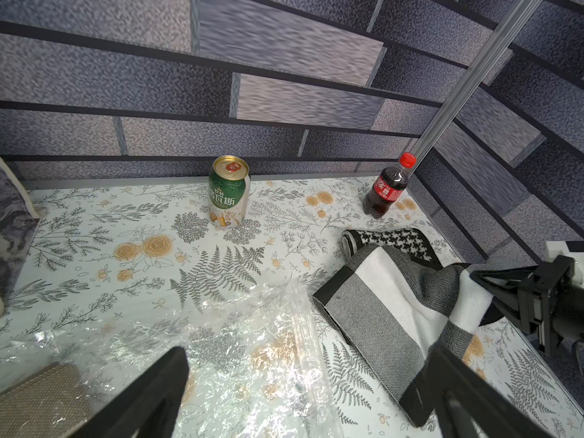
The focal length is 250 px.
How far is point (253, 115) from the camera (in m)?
0.486
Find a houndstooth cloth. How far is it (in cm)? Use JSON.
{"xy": [398, 304], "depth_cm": 40.3}
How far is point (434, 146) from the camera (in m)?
0.753
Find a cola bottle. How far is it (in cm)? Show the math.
Location: (391, 183)
Endpoints: (371, 214), (410, 153)
Size in pixels = √((410 − 371)² + (214 − 153)²) = 72 px
Physical size ≈ 15.4 cm
Distance from the camera = focal length × physical size / size in pixels = 250 × 15.4 / 72 = 53.5 cm
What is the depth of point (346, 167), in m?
0.713
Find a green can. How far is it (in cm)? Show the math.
Location: (230, 181)
Endpoints: (229, 155), (229, 228)
Size in pixels = 228 − 155 = 73 px
Physical size ≈ 11.7 cm
Distance from the camera = focal length × physical size / size in pixels = 250 × 11.7 / 73 = 40.1 cm
